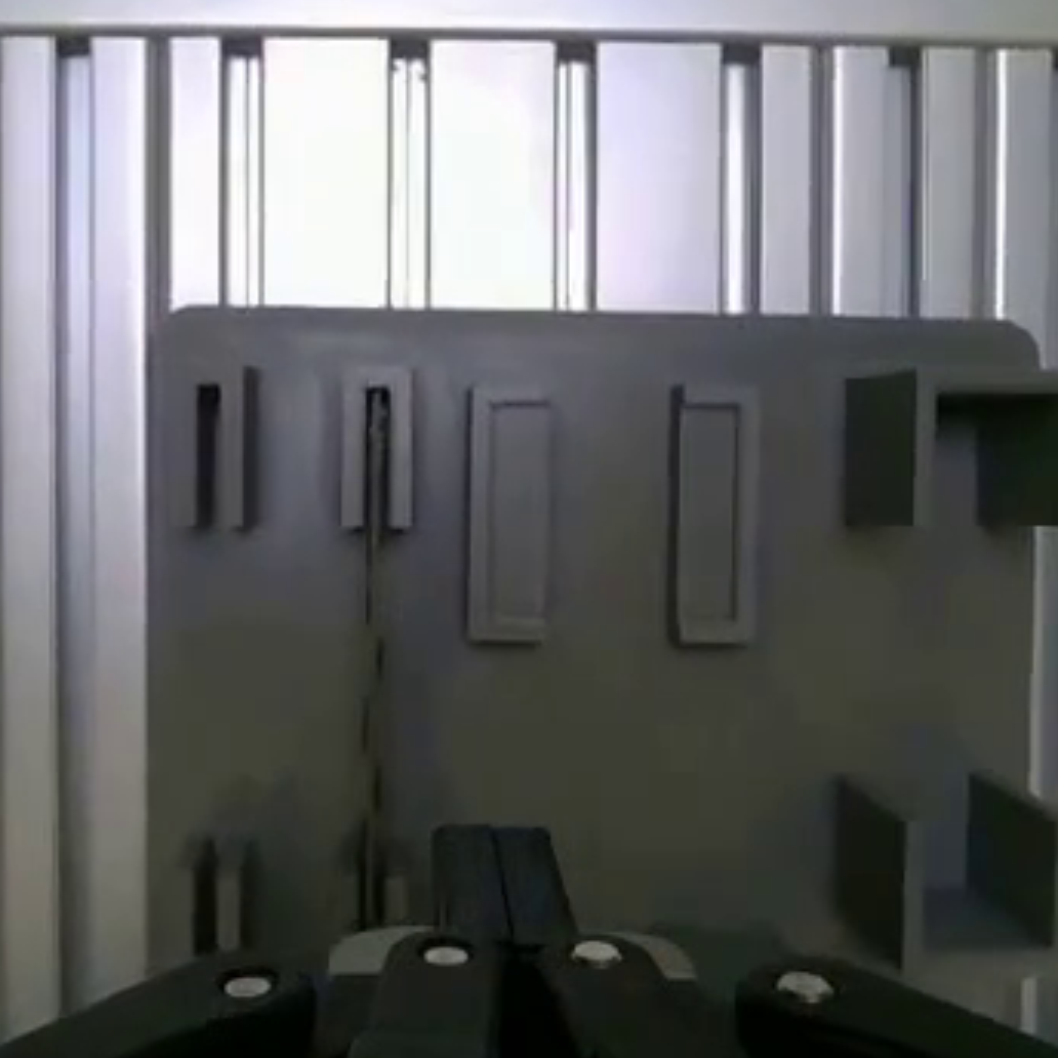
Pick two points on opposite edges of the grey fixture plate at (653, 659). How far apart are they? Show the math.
Real size ≈ 20.7 cm
Edges: (152, 632), (1028, 655)
Size in the image = √((1028 - 152)² + (655 - 632)²) = 876 px
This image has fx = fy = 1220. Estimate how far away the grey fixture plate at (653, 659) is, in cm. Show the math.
Depth = focal length · real size / size in the image = 1220 · 20.7 / 876 = 28.8 cm
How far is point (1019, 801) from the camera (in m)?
0.265
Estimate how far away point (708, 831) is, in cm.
28.3
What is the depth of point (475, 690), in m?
0.281
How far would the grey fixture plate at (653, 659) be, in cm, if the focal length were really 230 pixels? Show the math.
Depth = focal length · real size / size in the image = 230 · 20.7 / 876 = 5.4 cm
